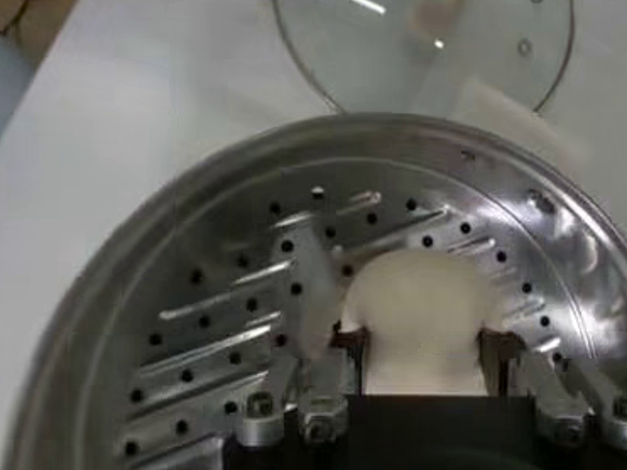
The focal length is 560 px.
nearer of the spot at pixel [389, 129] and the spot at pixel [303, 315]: spot at pixel [389, 129]
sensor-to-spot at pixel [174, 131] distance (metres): 0.459
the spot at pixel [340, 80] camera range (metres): 0.473
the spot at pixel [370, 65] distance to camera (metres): 0.478
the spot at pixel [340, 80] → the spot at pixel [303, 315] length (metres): 0.245
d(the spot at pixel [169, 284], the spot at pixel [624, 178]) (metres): 0.433
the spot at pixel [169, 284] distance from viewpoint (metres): 0.294
